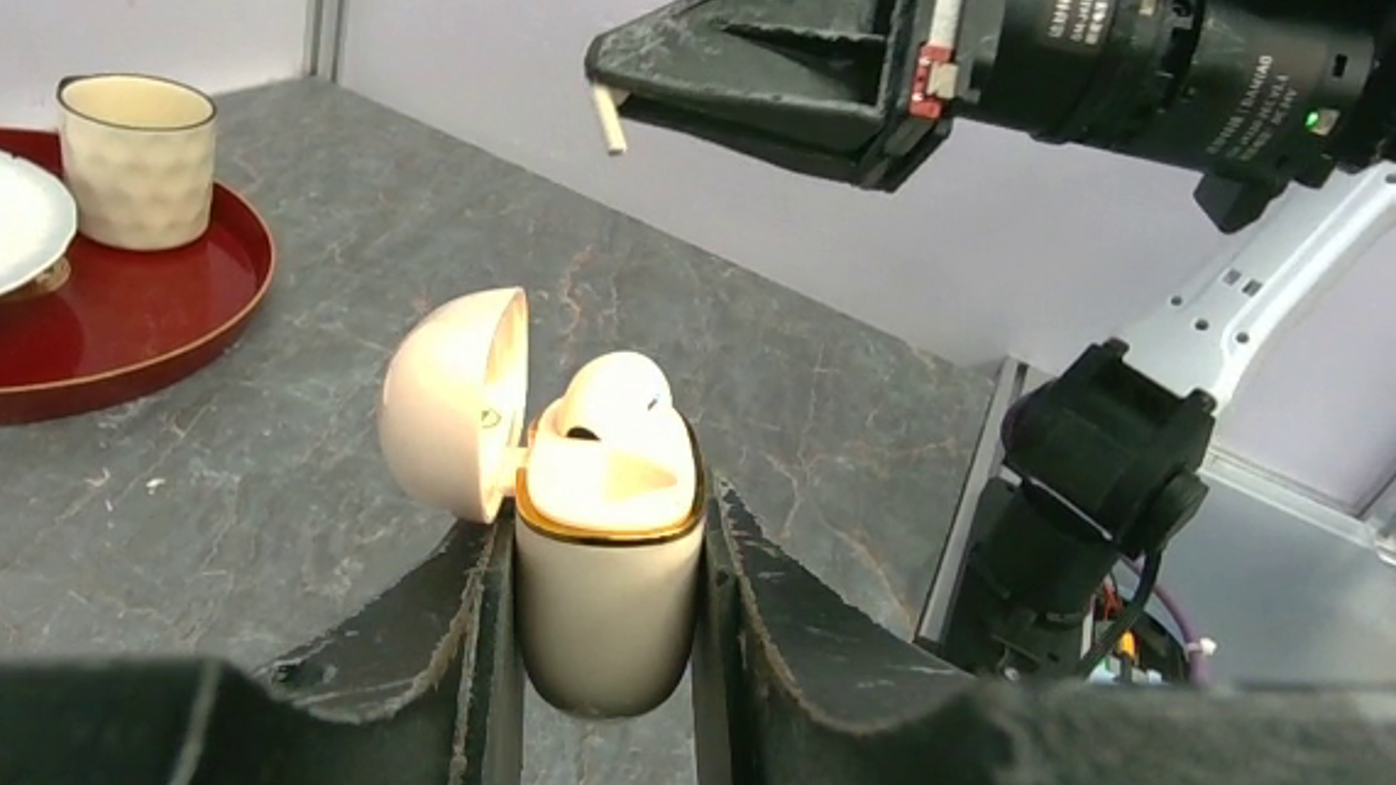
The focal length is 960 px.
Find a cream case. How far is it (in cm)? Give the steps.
Location: (605, 478)
Endpoints: (446, 303), (686, 660)
Size in the image = √((686 − 446)² + (660 − 303)²) = 430 px
Physical size ≈ 5.3 cm
Distance from the camera = focal length × physical size ÷ size in the image = 960 × 5.3 ÷ 430 = 11.8 cm
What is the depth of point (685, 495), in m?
0.113
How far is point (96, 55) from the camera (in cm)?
76.1
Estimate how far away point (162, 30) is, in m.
0.805
